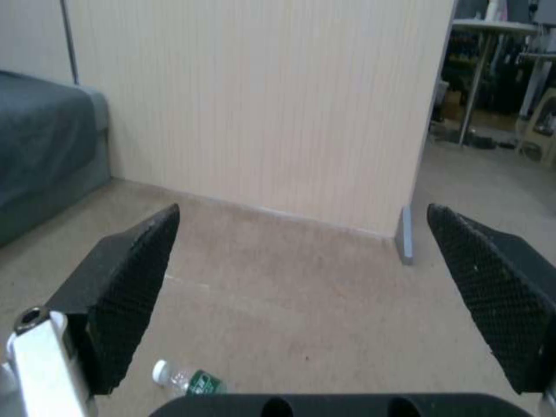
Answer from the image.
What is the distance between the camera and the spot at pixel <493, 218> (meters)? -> The camera is 1.380 m from the spot at pixel <493, 218>.
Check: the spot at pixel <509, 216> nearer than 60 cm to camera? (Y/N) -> N
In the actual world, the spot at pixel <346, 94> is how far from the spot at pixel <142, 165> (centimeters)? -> About 89.0 cm, straight-line.
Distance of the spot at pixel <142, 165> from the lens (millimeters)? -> 1235 mm from the camera.
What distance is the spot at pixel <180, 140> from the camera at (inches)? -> 45.7 in from the camera.
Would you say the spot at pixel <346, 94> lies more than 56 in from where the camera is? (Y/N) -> N
